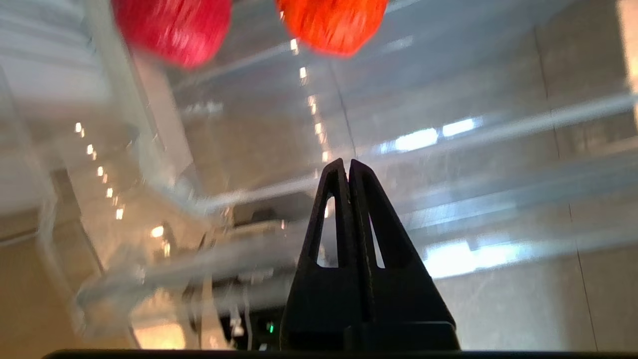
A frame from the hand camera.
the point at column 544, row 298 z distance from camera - 46.0 inches
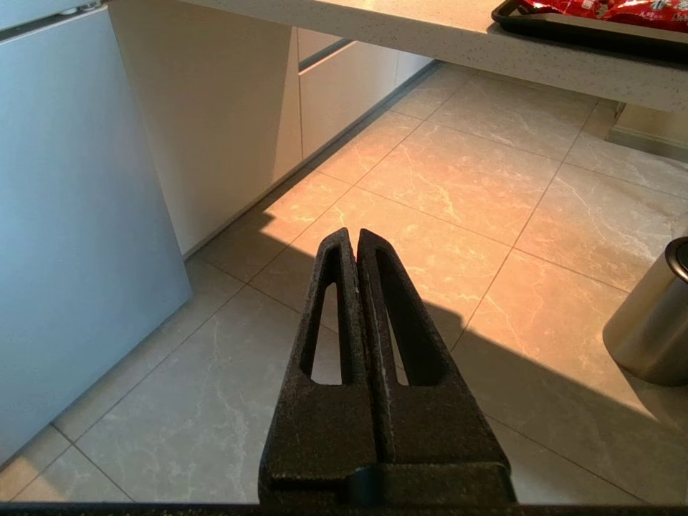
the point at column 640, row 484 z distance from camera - 41.6 inches
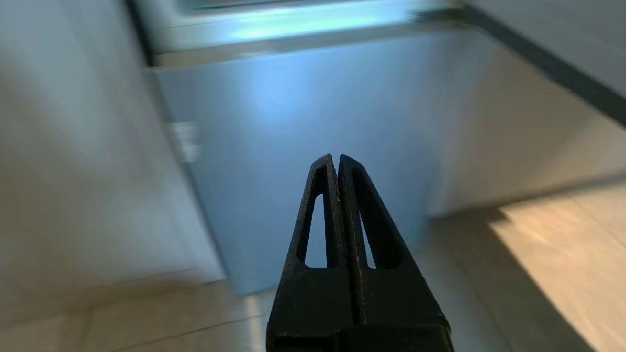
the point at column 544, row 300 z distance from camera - 42.7 inches
